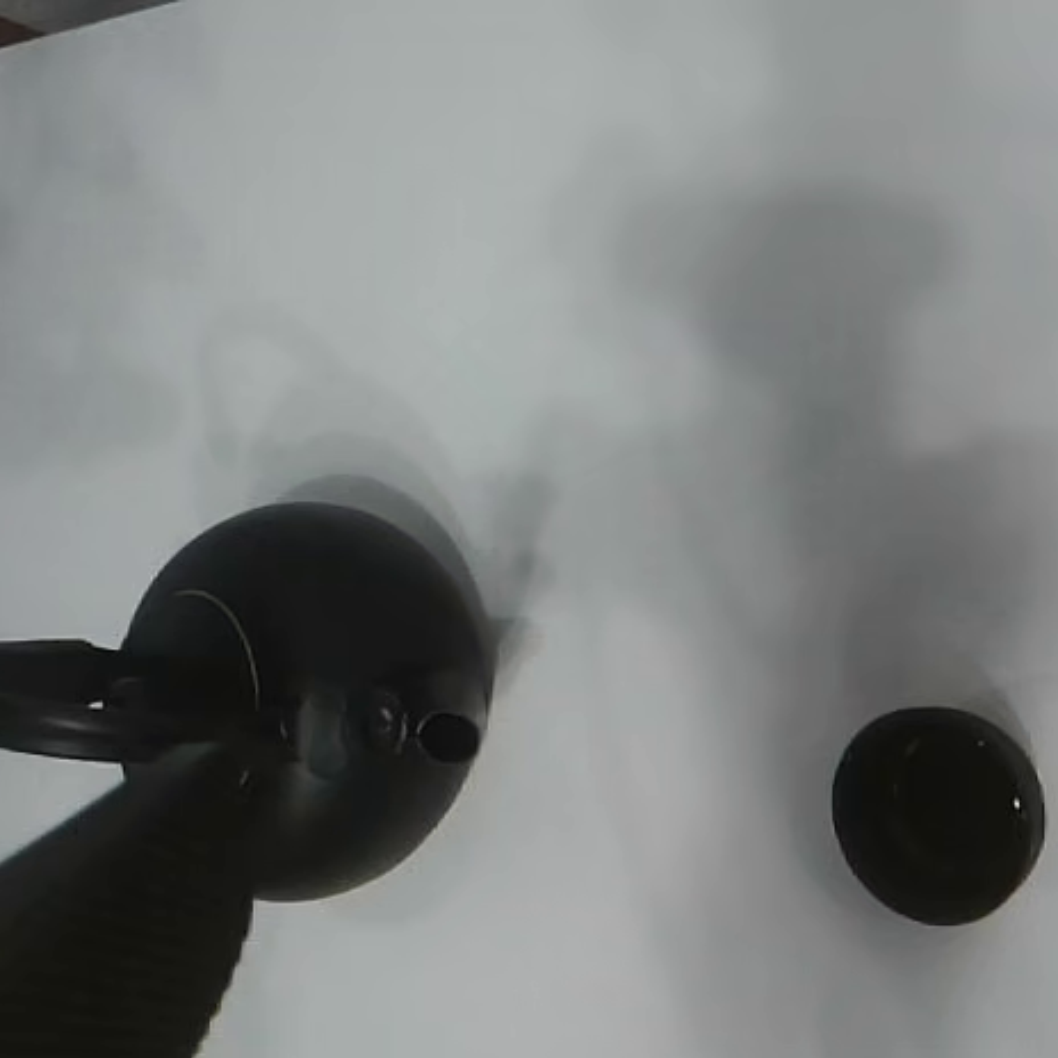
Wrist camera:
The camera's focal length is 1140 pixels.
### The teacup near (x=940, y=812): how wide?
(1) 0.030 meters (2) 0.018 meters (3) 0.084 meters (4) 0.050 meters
4

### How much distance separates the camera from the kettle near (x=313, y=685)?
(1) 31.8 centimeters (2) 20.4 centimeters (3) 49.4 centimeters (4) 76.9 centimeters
1

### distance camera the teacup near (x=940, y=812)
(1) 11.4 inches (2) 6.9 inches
1

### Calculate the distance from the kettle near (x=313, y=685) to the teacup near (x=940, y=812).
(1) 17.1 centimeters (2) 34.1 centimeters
1

